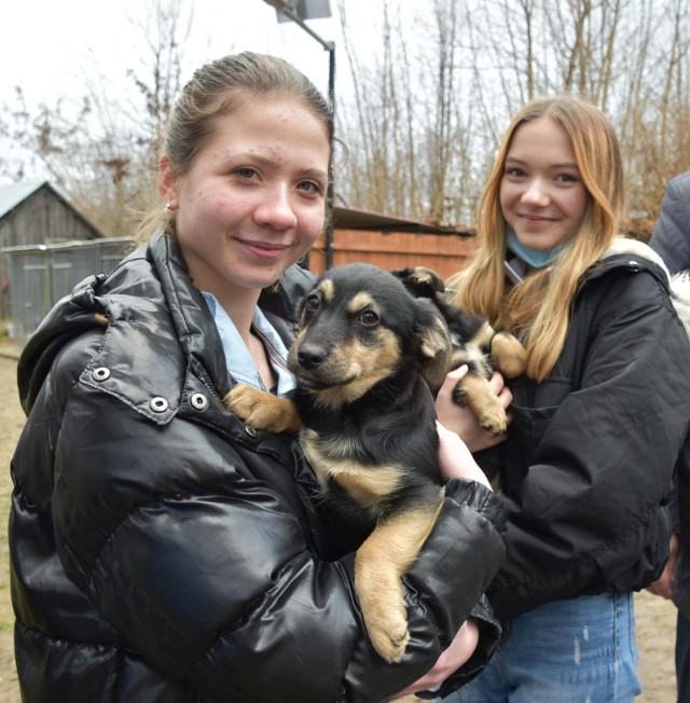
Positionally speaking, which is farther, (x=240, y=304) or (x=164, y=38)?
(x=164, y=38)

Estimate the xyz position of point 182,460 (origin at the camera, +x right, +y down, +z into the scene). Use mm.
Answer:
(-332, 224, 1402)

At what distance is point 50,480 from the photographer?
5.10 feet

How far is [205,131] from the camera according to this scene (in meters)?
1.91

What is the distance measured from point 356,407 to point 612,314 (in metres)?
0.90

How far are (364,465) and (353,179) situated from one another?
14693 millimetres

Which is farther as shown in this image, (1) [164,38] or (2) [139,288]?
(1) [164,38]

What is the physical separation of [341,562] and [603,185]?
176 centimetres

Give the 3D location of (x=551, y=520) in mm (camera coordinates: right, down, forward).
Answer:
(623, 509, 2068)

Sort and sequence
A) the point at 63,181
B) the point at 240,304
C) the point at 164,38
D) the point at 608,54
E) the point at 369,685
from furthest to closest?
the point at 63,181, the point at 164,38, the point at 608,54, the point at 240,304, the point at 369,685

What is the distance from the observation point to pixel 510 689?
244 centimetres

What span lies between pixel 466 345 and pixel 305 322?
33.1 inches

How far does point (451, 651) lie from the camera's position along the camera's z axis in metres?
1.78

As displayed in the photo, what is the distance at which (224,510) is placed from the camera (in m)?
1.42

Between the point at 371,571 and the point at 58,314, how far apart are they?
3.20 feet

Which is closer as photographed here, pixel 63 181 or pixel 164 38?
pixel 164 38

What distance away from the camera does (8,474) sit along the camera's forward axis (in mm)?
8445

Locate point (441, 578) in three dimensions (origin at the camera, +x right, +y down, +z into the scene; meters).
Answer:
(0.23, 0.53, 1.60)

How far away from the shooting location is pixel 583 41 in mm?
12703

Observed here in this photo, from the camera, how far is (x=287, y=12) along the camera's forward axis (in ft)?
20.5

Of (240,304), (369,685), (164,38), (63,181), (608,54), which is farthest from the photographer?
(63,181)

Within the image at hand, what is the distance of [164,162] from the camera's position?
210 centimetres

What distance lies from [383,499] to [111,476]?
2.97ft
